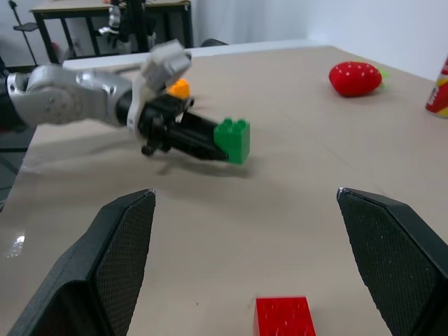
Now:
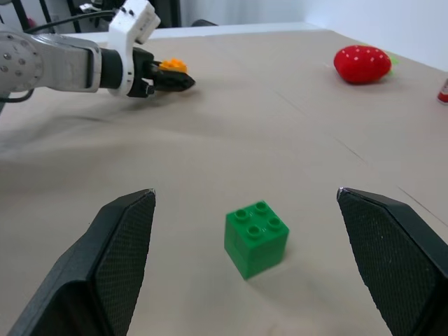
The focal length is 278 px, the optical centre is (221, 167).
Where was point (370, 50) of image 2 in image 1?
[361, 66]
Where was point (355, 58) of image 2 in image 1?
[347, 73]
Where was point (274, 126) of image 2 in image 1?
[271, 137]
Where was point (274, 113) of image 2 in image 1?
[272, 126]
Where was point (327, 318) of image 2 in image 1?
[301, 290]
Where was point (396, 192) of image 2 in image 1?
[373, 192]
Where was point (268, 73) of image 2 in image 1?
[269, 90]
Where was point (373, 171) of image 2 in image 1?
[355, 174]
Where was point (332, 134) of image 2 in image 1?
[322, 143]
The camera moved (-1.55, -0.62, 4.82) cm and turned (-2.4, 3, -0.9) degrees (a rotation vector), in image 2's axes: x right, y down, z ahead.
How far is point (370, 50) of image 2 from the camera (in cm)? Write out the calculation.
Match in image 1: (361, 66)
Lens distortion: small
Corrected for the turn = (361, 66) rotated by (2.4, -3, 0.9) degrees = (347, 57)
Disparity in x = 347 - 370 = -23 px
Pixels from centre = 347 - 221 = 126 px
Depth = (focal length × move right - pixels from centre × move ahead) / disparity = (278 × (-1.55) - 126 × 4.82) / (-23) = (-430.9 - 607.32) / (-23) = -1038.22 / (-23) = 45.1 cm
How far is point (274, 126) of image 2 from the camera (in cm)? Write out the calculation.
Match in image 1: (271, 137)
Lens distortion: small
Corrected for the turn = (271, 137) rotated by (2.4, -3, 0.9) degrees = (257, 126)
Disparity in x = 257 - 274 = -17 px
Pixels from centre = 257 - 221 = 36 px
Depth = (focal length × move right - pixels from centre × move ahead) / disparity = (278 × (-1.55) - 36 × 4.82) / (-17) = (-430.9 - 173.52) / (-17) = -604.42 / (-17) = 35.6 cm
